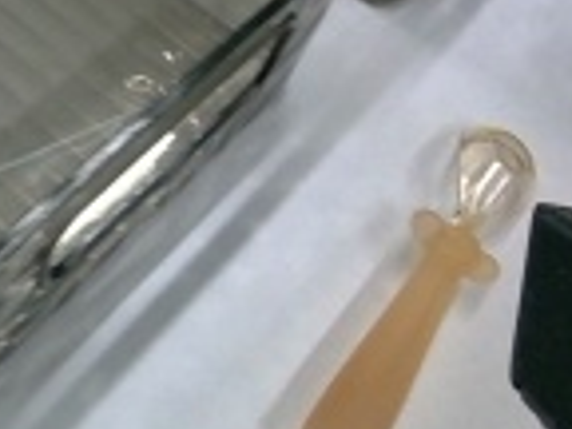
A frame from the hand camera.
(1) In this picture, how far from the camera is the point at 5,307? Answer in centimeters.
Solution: About 16.9 centimetres
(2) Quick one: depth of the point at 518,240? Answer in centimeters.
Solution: About 26.9 centimetres
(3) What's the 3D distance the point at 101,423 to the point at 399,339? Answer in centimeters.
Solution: About 7.9 centimetres
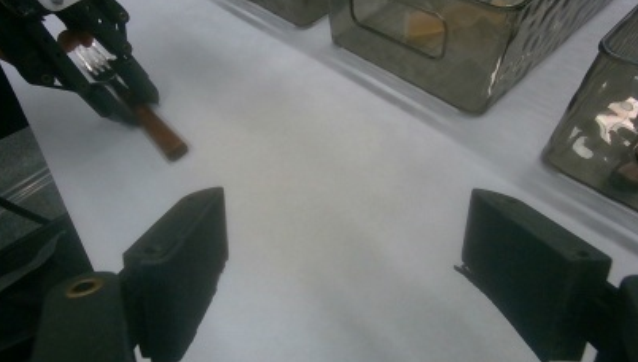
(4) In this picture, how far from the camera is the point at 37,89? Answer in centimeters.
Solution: About 32.8 centimetres
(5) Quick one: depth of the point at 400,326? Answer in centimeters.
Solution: About 16.7 centimetres
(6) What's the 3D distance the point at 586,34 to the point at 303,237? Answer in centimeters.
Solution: About 27.4 centimetres
